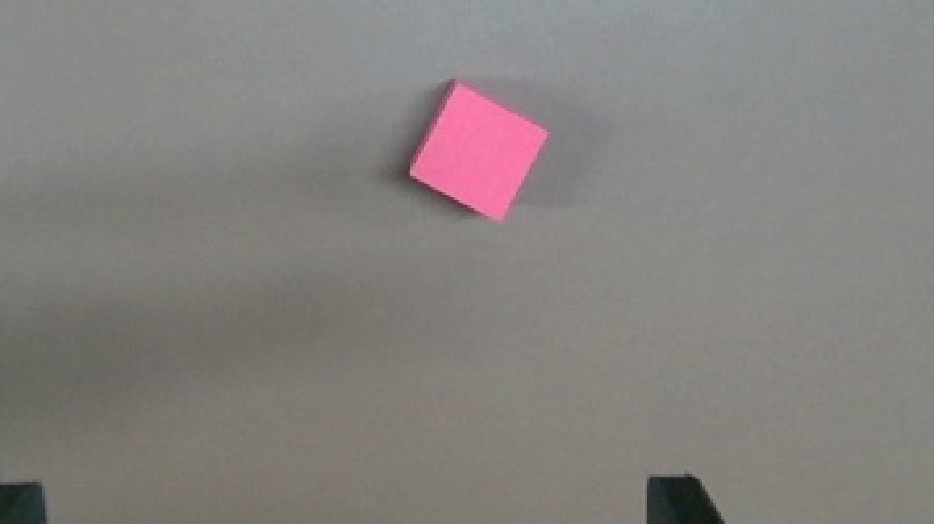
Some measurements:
With a tolerance of 2 centimetres, is the gripper pointed at the loose red block at 480,151? (Y/N)
Answer: N
Moving forward 30 centimetres along where it's aimed, does the hand stay short of the loose red block at 480,151? (Y/N)
Answer: Y
